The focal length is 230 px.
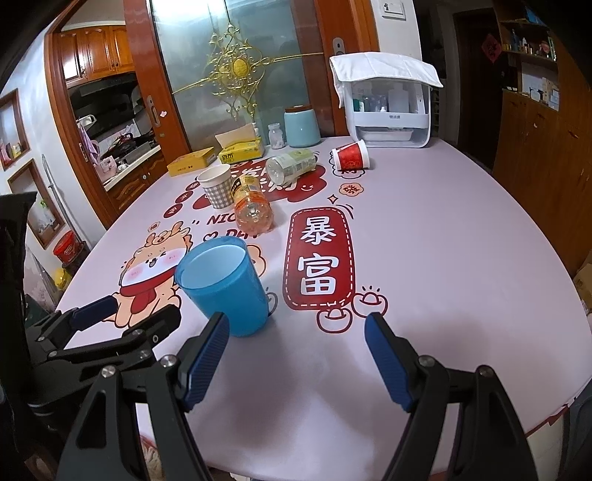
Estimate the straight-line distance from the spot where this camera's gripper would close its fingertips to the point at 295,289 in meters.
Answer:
0.152

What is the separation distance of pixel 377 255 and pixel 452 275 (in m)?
0.111

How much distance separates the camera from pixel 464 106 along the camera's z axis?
1800 mm

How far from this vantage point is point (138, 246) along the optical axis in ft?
1.407

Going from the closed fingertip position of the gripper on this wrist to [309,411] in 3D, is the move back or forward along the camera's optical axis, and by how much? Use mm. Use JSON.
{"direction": "forward", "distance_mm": 44}

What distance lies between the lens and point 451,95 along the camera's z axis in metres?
1.864

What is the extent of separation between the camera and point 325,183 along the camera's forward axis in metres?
0.470

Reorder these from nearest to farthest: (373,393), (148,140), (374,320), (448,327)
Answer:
1. (374,320)
2. (373,393)
3. (448,327)
4. (148,140)

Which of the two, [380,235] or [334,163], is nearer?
[380,235]

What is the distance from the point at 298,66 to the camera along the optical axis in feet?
1.957

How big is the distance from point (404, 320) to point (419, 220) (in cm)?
19.4

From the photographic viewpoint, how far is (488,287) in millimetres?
220

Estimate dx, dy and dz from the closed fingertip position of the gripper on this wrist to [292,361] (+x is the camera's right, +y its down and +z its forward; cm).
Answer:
(-0.6, 7.3, 8.5)

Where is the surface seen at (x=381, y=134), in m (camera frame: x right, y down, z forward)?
(0.252, -0.357, 0.569)

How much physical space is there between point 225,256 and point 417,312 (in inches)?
8.46

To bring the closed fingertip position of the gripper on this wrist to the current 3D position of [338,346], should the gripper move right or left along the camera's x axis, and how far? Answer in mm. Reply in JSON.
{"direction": "right", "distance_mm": 42}

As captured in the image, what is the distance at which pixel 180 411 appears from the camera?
5.2 centimetres

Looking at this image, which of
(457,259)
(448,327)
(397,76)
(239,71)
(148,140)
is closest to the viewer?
(448,327)

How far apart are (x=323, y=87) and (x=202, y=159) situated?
1.645 feet

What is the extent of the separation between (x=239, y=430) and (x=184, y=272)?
16.4cm

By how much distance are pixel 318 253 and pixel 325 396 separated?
0.633 ft

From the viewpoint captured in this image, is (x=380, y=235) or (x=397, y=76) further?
(x=397, y=76)

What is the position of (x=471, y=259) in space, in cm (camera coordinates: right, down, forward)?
(25.6, 0.7, 25.9)

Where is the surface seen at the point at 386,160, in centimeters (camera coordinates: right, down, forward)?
(23.4, -24.6, 52.2)

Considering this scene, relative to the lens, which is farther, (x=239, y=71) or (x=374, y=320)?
(x=239, y=71)

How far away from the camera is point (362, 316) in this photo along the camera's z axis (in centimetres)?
23.8

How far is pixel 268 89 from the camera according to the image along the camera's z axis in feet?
2.150
